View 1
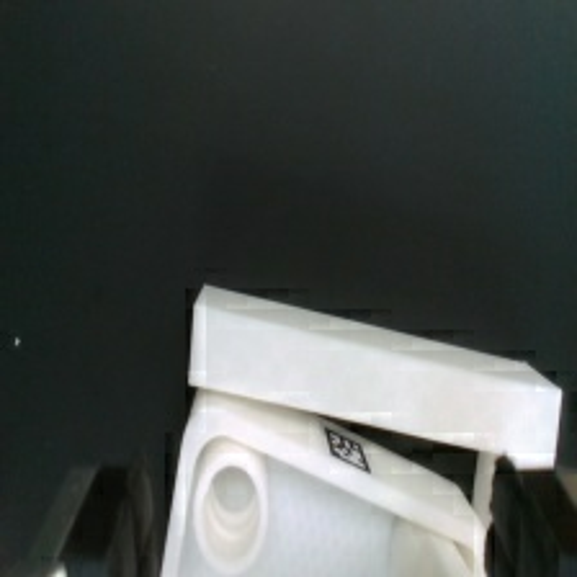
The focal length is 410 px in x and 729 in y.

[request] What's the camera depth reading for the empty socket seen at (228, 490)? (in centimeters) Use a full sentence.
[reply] The camera depth at the empty socket seen at (228, 490) is 19.7 cm.
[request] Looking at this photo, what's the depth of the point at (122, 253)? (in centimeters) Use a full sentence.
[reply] The range from the camera to the point at (122, 253) is 19.8 cm.
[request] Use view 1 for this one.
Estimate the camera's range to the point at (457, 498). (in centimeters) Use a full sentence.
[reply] Along the camera's viewing axis, the point at (457, 498) is 20.7 cm out.
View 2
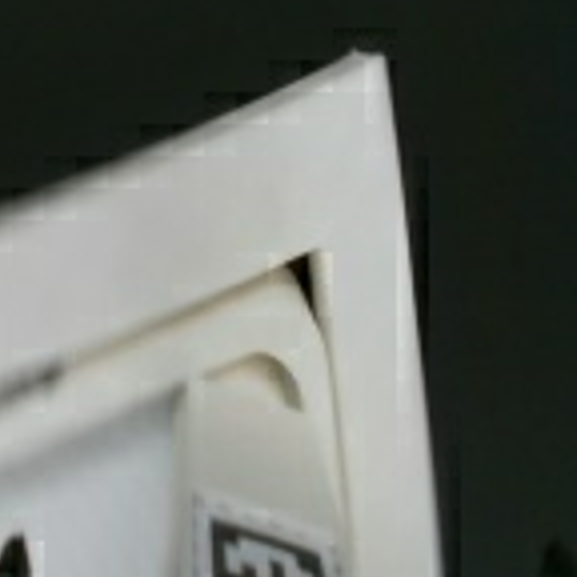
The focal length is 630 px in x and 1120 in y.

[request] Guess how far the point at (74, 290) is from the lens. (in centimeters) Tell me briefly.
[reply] The point at (74, 290) is at a depth of 14.3 cm.
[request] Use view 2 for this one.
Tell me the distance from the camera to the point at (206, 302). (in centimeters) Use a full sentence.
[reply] The estimated depth of the point at (206, 302) from the camera is 15.0 cm.
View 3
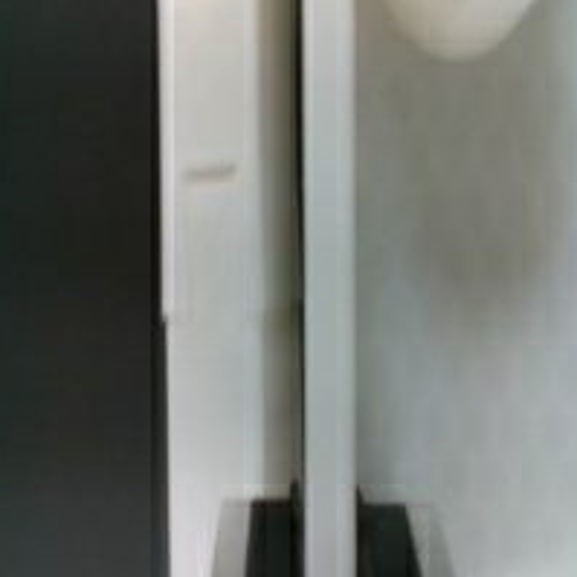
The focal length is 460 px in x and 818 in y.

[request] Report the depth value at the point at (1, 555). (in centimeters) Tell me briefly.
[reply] The point at (1, 555) sits 14.0 cm from the camera.
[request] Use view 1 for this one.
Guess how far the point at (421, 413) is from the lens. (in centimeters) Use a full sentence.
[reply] The camera sees the point at (421, 413) at a depth of 18.5 cm.
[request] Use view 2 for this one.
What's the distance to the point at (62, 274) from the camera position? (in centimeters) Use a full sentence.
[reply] In camera coordinates, the point at (62, 274) has a depth of 14.2 cm.
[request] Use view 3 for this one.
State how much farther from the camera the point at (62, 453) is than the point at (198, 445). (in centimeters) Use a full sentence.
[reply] Subtracting the depth of the point at (198, 445) from that of the point at (62, 453) gives 4.1 cm.
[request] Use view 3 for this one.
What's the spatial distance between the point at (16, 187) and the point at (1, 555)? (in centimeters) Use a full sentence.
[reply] As the crow flies, the point at (16, 187) to the point at (1, 555) is 6.3 cm.
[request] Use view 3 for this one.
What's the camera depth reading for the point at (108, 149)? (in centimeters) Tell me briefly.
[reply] The camera depth at the point at (108, 149) is 12.8 cm.
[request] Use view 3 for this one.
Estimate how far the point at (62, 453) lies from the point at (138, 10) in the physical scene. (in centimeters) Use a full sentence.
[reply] A string stretched from the point at (138, 10) to the point at (62, 453) would measure 7.4 cm.
